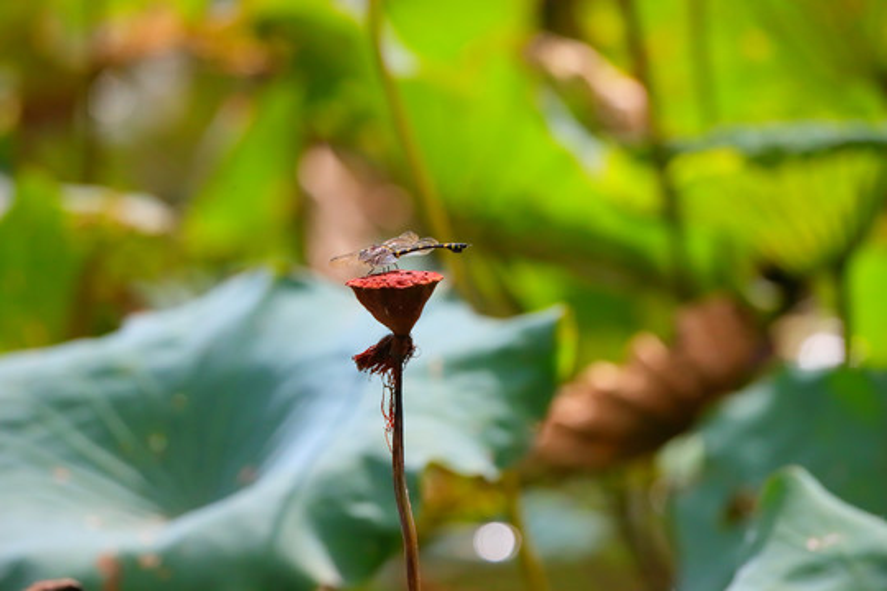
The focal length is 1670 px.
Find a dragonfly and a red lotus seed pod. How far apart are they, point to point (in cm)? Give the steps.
Dragonfly: pixel (395, 251), depth ≈ 81.5 cm
Red lotus seed pod: pixel (396, 296), depth ≈ 76.3 cm
Gap in the image plane ≈ 2.2 cm
Depth gap = 81.5 - 76.3 = 5.2 cm
Distance = √(gap in the image plane² + depth gap²) = √(2.2² + 5.2²) = 5.6 cm
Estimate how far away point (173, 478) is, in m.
1.140
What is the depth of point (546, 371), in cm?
117.8
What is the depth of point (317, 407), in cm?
116.4
